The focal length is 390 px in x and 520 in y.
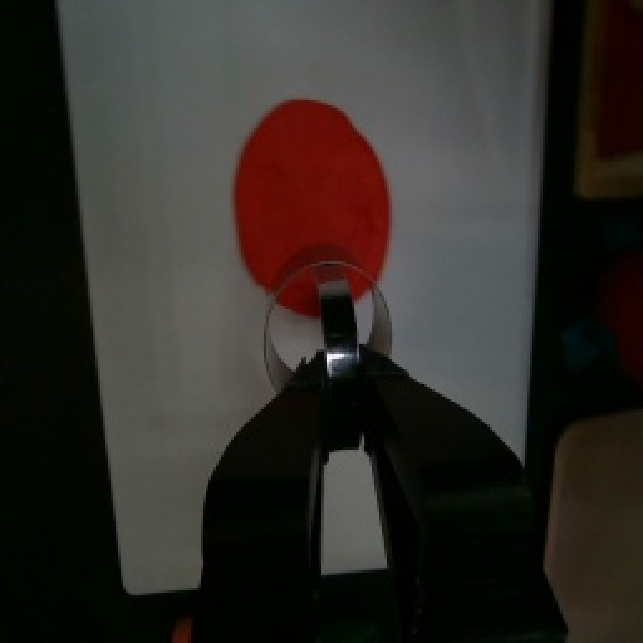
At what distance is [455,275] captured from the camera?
0.243 meters

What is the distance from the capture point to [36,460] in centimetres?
23.8

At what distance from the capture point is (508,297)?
9.76 inches

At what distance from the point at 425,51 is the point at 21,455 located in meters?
0.301

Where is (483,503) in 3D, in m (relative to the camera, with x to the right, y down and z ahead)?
(0.029, 0.025, 0.070)

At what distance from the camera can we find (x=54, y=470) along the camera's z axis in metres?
0.240

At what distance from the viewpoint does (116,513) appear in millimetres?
248

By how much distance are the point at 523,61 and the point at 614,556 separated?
26.0 cm

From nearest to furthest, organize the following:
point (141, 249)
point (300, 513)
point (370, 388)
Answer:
point (300, 513), point (370, 388), point (141, 249)

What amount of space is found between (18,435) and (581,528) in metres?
0.370

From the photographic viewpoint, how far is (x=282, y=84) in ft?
0.719

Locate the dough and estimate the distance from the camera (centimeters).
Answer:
[315,194], 22.6 centimeters

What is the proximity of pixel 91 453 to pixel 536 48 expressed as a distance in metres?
0.324

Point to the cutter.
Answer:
[330,307]

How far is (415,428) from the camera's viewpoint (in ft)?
0.287

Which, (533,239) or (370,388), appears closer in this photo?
(370,388)

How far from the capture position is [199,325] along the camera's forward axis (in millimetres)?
235

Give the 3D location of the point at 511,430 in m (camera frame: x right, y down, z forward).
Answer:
(0.127, 0.055, 0.261)

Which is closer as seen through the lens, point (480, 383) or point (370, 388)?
point (370, 388)
